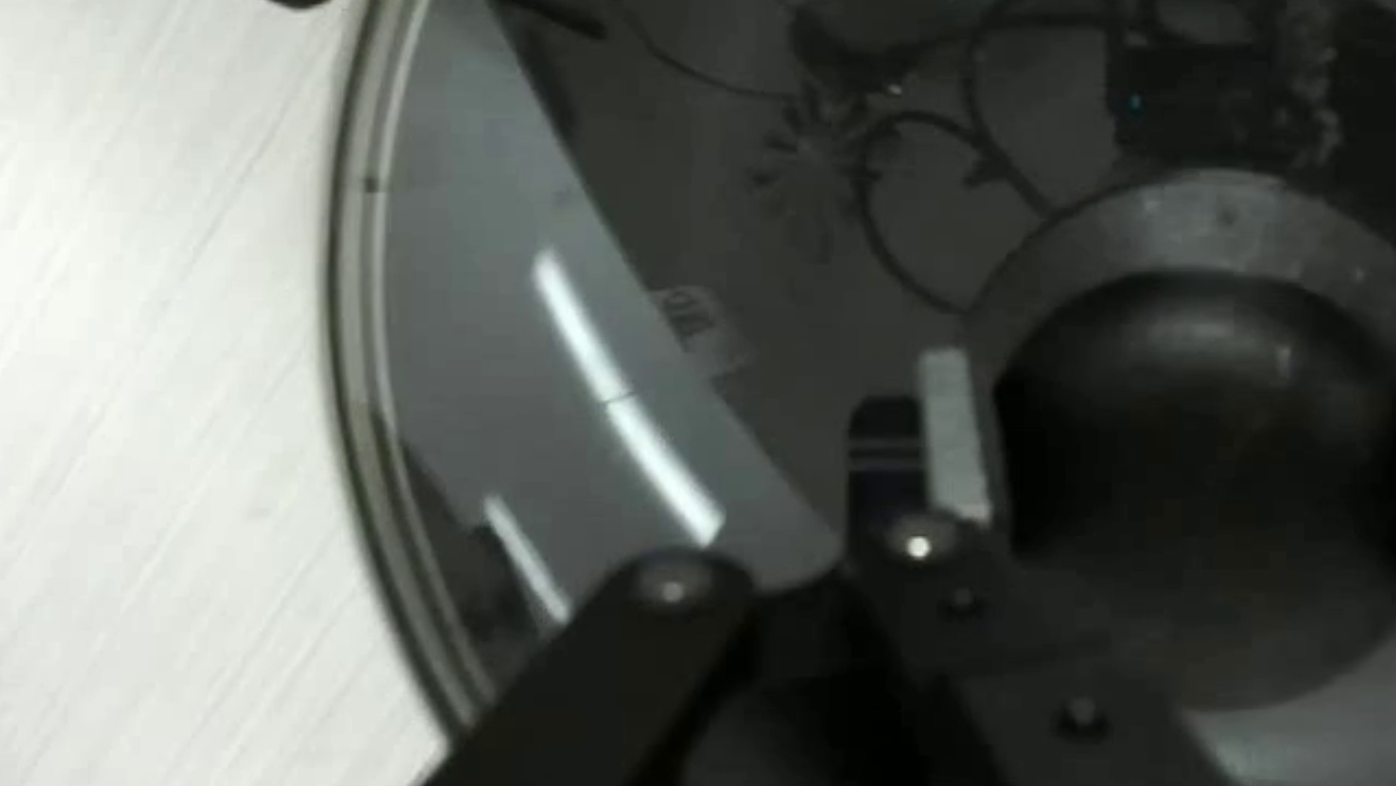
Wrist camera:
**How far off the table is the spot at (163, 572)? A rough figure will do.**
0 cm

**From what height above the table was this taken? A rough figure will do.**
31 cm

